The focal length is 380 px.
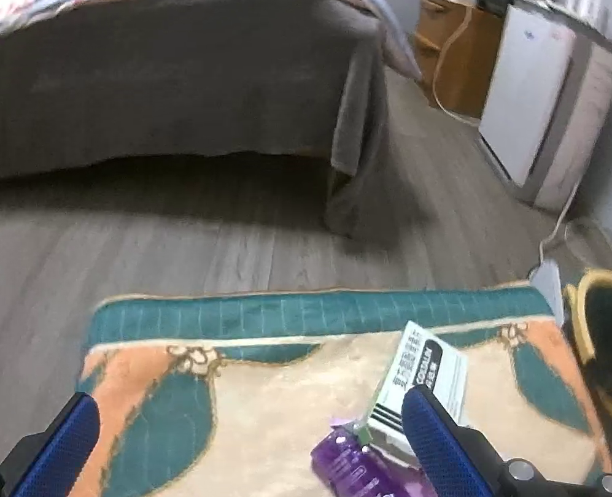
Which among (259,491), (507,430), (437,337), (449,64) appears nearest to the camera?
(259,491)

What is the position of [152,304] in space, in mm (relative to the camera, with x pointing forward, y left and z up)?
(340, 147, -53)

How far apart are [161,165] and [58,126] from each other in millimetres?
309

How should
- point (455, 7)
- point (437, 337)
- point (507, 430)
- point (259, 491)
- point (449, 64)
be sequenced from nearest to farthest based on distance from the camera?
1. point (259, 491)
2. point (507, 430)
3. point (437, 337)
4. point (455, 7)
5. point (449, 64)

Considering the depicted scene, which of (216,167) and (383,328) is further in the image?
(216,167)

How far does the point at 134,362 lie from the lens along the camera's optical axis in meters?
0.292

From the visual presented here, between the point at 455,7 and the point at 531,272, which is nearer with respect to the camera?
the point at 531,272

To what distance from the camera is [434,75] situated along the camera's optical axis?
1.462 metres

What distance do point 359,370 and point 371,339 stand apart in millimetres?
34

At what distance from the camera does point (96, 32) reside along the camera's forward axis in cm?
59.2

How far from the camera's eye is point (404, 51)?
68.7 centimetres

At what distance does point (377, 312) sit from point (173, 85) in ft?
1.930

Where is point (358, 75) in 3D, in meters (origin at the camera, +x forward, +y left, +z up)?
(0.622, -0.101, 0.308)

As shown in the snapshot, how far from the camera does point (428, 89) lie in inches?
61.27

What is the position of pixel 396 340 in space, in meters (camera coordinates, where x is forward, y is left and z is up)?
(0.345, -0.088, -0.085)

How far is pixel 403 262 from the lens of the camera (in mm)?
779

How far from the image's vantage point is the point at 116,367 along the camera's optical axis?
0.287 meters

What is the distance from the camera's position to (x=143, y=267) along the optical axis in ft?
2.248

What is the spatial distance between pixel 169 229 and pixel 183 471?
60.9 cm

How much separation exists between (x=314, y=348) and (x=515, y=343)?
22.3cm

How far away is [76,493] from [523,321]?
47.0 cm

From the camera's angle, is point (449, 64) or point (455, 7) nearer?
point (455, 7)

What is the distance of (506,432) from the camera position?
287mm
